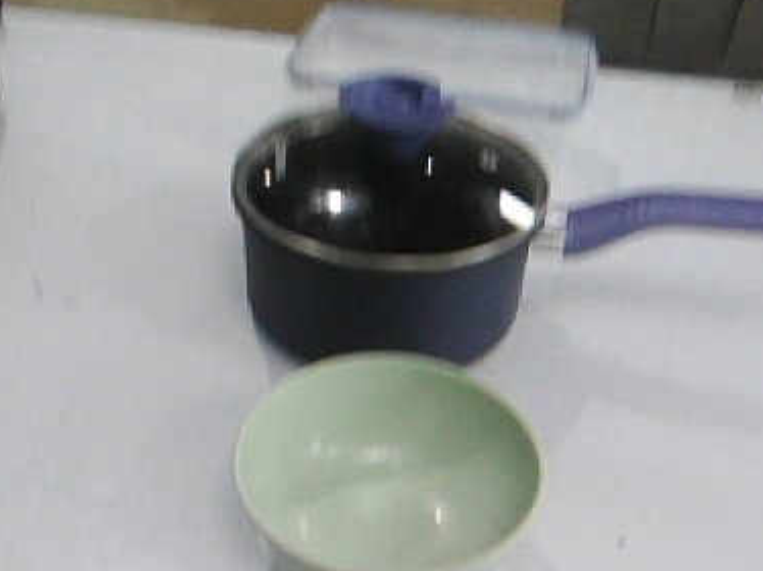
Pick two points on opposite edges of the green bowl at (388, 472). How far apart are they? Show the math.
Physical span ≈ 13.3 cm
Edges: (235, 469), (539, 469)
Span in the image = 539 - 235 = 304 px
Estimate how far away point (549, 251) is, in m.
0.557
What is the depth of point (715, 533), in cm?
49.1
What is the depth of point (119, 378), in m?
0.545
